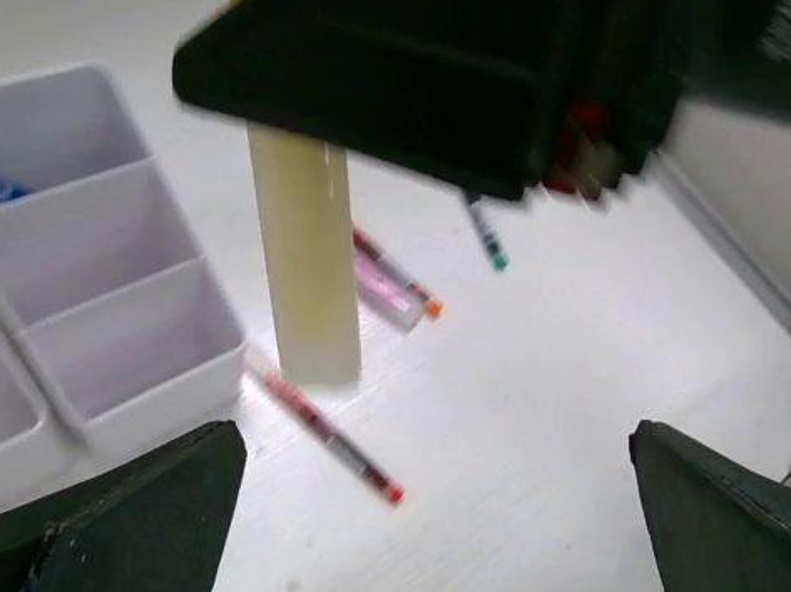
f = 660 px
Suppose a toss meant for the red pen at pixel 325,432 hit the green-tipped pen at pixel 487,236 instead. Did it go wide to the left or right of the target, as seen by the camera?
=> right
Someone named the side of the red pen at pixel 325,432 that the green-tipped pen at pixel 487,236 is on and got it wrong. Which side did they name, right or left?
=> left
